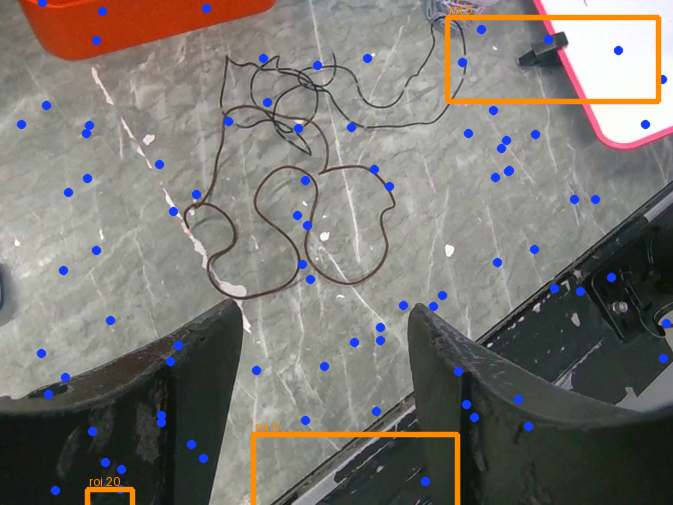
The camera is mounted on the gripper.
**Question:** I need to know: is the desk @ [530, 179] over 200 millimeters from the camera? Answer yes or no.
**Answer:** Yes.

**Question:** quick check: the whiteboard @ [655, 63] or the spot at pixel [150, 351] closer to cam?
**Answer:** spot at pixel [150, 351]

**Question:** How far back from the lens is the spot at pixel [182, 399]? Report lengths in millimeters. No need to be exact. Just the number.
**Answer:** 94

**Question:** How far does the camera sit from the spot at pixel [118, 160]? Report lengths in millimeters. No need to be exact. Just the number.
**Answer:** 310

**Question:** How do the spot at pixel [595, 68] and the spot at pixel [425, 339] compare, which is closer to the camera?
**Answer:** spot at pixel [425, 339]

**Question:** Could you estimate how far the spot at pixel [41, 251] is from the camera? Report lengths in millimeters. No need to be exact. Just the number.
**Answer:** 284

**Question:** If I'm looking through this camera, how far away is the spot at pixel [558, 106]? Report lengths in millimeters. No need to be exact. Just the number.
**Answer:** 449

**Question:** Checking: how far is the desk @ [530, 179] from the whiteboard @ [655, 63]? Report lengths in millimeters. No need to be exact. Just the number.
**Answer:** 140

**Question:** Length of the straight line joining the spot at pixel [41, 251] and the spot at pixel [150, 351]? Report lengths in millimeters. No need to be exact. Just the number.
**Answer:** 236

